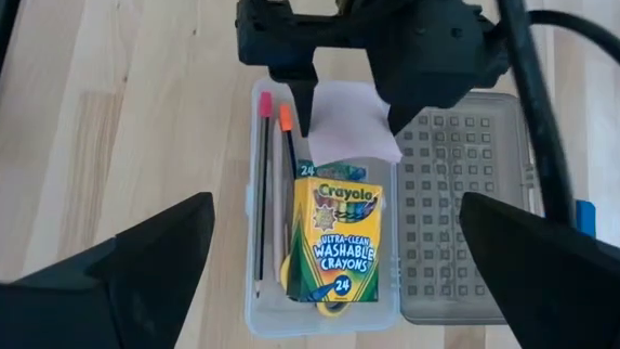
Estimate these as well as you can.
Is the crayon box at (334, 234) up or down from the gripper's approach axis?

Go down.

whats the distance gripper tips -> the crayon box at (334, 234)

It's 6.8 inches.

